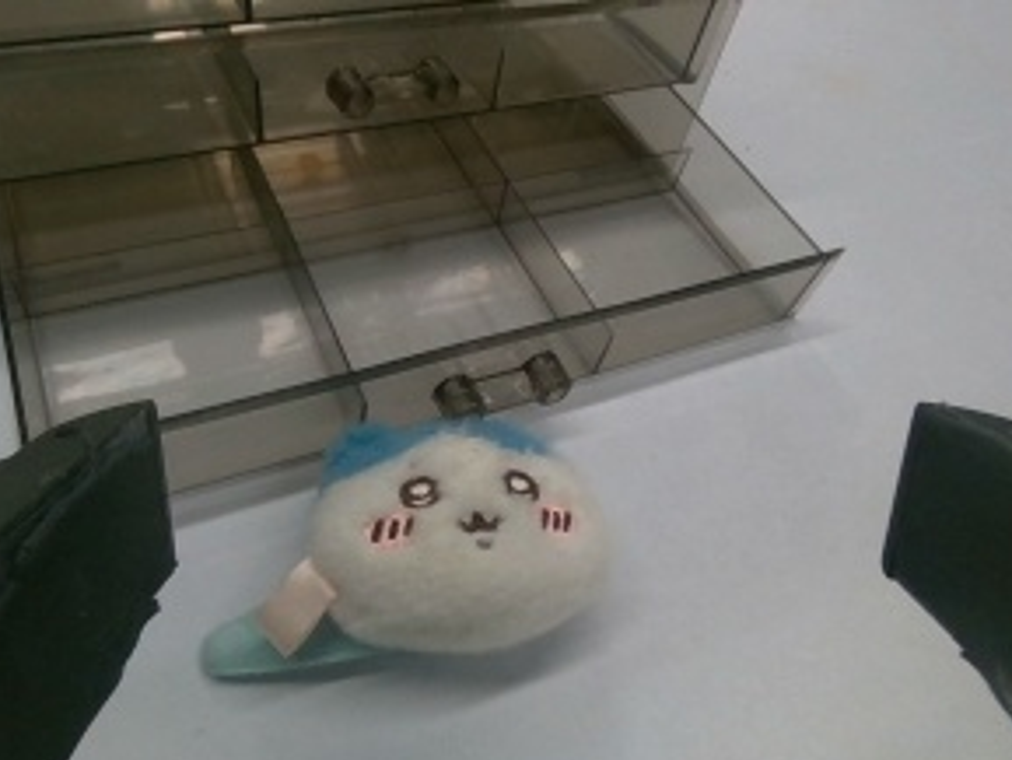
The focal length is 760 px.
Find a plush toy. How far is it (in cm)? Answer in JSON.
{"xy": [456, 565], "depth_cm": 14.6}
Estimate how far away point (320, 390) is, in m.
0.170
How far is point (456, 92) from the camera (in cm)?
21.3
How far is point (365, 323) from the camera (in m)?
0.223
